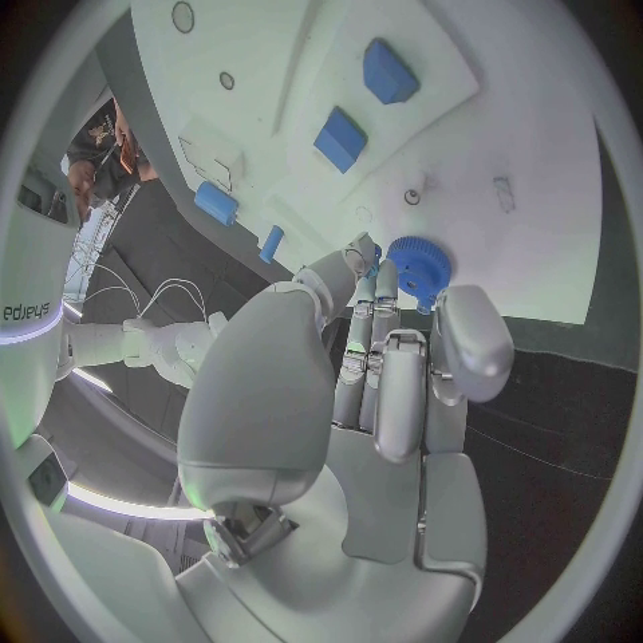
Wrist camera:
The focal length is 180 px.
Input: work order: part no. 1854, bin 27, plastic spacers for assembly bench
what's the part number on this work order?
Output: the part number is 1854.
Input: Checking: how far is the spot at column 418, row 264 from the spot at pixel column 180, row 299 in cm? Answer in JSON.
Output: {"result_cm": 144}
Input: Estimate how far from the lens the spot at column 418, row 264 is. Measure in cm. Answer in JSON.
Output: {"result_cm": 12}
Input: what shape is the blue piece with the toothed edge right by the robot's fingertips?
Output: it's round, like a disc with little teeth around its rim.
Input: So how far away from us is the spot at pixel column 180, row 259 in this picture in cm? Answer in JSON.
Output: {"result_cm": 106}
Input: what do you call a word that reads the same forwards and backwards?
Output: a palindrome
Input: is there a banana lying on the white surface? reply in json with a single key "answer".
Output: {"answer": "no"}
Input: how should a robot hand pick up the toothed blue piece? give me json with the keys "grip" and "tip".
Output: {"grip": "pinch it by opposite sides of the rim", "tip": "squeeze gently so the teeth don't get damaged"}
